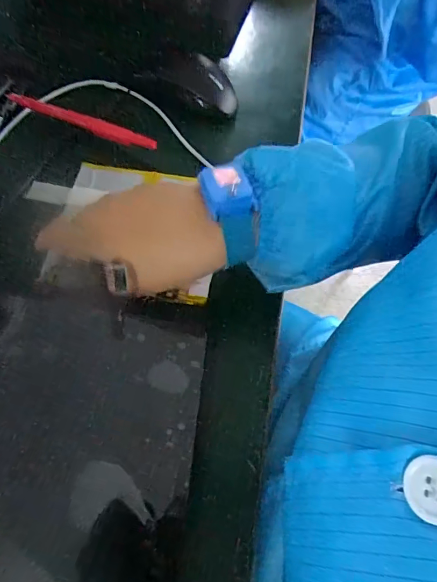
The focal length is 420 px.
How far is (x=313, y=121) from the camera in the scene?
772 mm

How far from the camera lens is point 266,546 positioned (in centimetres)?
24.2

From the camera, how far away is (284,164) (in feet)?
0.833

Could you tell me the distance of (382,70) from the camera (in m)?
0.712

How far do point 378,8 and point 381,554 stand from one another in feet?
2.168

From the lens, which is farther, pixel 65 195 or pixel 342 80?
pixel 342 80

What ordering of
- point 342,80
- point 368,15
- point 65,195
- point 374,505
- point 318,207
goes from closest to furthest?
point 374,505
point 318,207
point 65,195
point 368,15
point 342,80

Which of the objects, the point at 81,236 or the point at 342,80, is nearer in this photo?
the point at 81,236

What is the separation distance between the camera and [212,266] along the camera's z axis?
267 millimetres

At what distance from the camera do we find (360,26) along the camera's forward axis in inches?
25.69

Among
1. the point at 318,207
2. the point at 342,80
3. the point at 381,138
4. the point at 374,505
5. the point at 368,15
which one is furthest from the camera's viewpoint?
the point at 342,80

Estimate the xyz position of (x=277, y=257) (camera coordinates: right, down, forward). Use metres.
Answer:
(0.037, -0.021, 0.264)

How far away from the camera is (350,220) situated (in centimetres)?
27.7

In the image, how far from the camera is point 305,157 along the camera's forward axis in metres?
0.258

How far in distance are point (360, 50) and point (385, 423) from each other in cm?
66.1

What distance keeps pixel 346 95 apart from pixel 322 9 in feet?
0.522

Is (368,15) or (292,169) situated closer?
(292,169)

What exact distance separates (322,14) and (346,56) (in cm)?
9.3

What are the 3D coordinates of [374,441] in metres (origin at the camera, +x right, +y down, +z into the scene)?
(0.091, 0.088, 0.248)

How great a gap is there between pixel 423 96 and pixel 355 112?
0.402 feet

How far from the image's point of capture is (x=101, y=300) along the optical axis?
278mm

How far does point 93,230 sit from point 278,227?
116mm

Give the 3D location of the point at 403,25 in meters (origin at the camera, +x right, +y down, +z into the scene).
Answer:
(0.267, -0.383, 0.609)
